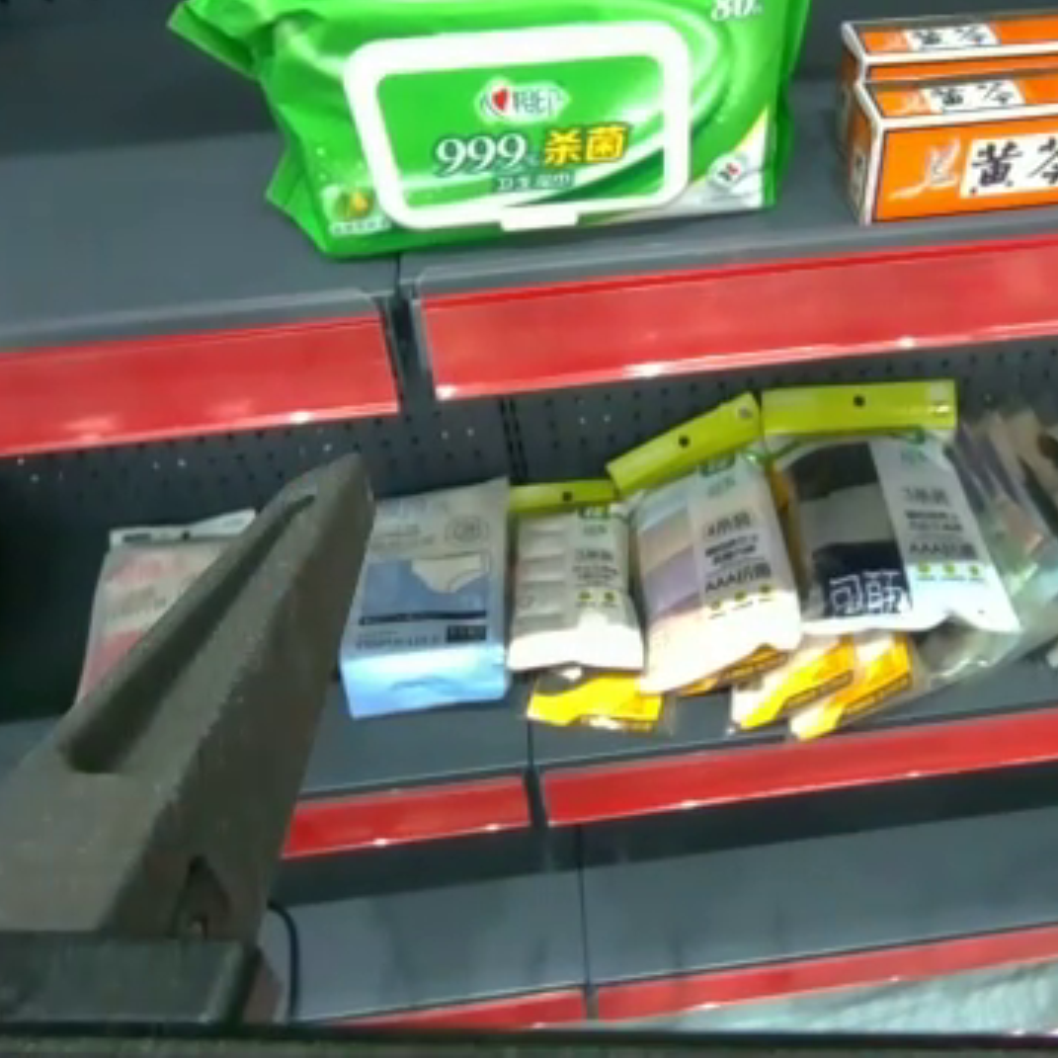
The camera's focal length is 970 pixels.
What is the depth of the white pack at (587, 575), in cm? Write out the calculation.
Physical size ≈ 8.7 cm
Endpoints: (514, 577), (630, 574)
Size in pixels = √((630 - 514)² + (577 - 574)²) = 116 px
Depth = focal length × physical size / size in pixels = 970 × 8.7 / 116 = 72.8 cm
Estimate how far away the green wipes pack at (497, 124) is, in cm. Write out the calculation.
Physical size ≈ 18.5 cm
Endpoints: (280, 124), (786, 124)
Size in pixels = 786 - 280 = 506 px
Depth = focal length × physical size / size in pixels = 970 × 18.5 / 506 = 35.5 cm
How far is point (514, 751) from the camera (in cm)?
69.1
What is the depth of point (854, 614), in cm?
64.1
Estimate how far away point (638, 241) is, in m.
0.378
